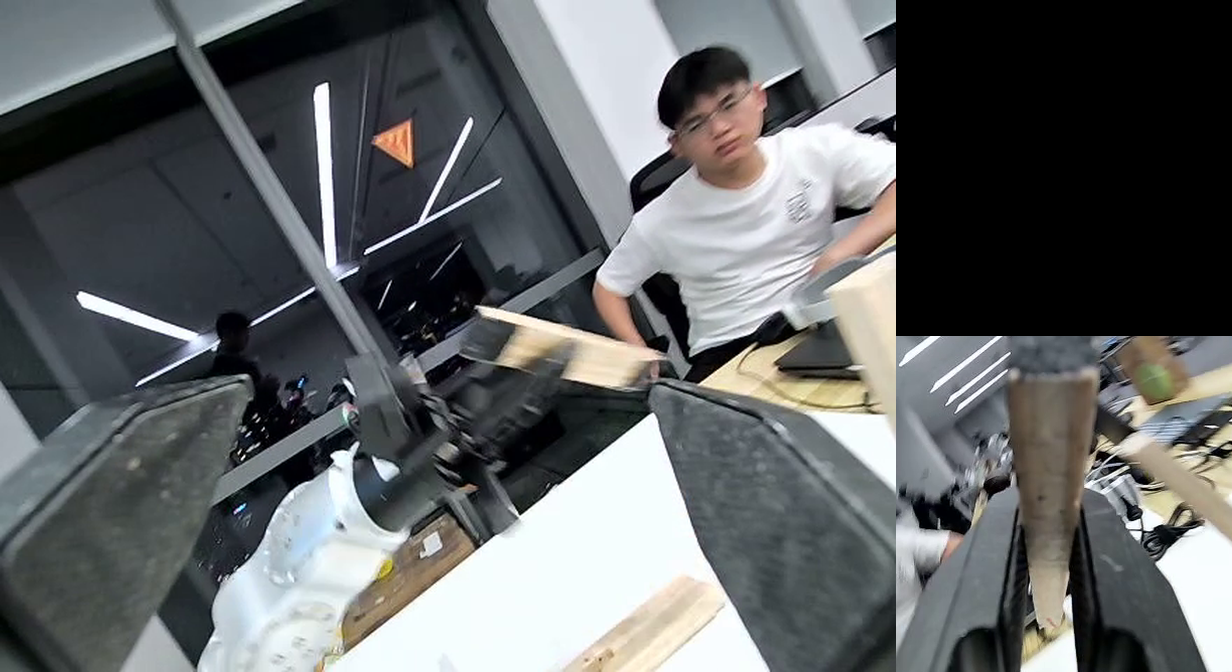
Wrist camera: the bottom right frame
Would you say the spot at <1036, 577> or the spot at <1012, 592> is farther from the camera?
Ranking the spot at <1036, 577> and the spot at <1012, 592> by depth, the farther comes out as the spot at <1036, 577>.

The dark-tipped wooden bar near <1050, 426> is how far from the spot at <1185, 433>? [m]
A straight line from the spot at <1185, 433> to the dark-tipped wooden bar near <1050, 426> would be 0.868 m long.

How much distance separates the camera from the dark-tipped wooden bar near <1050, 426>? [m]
The dark-tipped wooden bar near <1050, 426> lies at roughly 0.047 m from the camera.

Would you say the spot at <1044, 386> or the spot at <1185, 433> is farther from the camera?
Between the spot at <1044, 386> and the spot at <1185, 433>, the one lying at greater depth is the spot at <1185, 433>.

